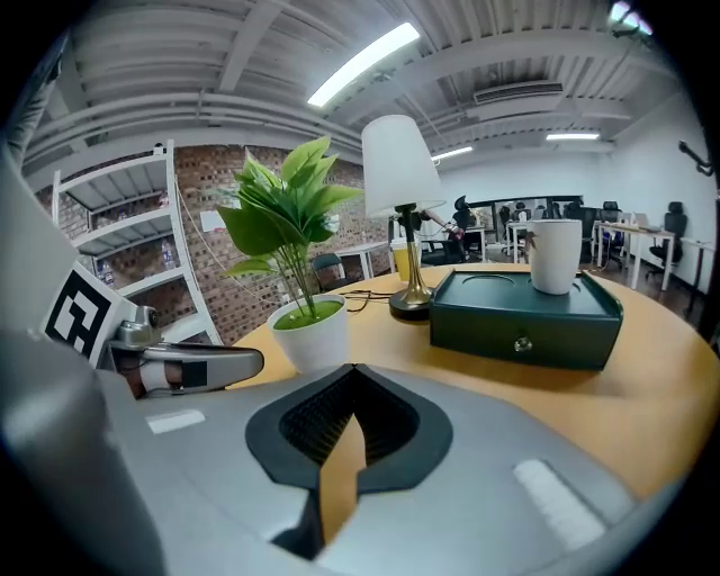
Q: Report the depth value at the spot at [398, 317].
A: Approx. 0.35 m
Q: I'm trying to tell which is farther from the camera, the spot at [361, 289] or the spot at [512, 335].
A: The spot at [361, 289]
Q: Less than 2 m between the lens and the spot at [488, 195]? Write 1 for yes and 0 for no.
A: 0
Q: Hey, which is nearer the camera, the spot at [405, 132] or the spot at [493, 167]?
A: The spot at [405, 132]
Q: Depth of the spot at [459, 294] from the viewer?
A: Approx. 0.22 m
Q: Based on this photo, what's the distance between the spot at [398, 317] and the spot at [488, 195]?
A: Approx. 5.04 m
Q: how far the spot at [361, 289] from the spot at [493, 167]
A: Approx. 5.08 m
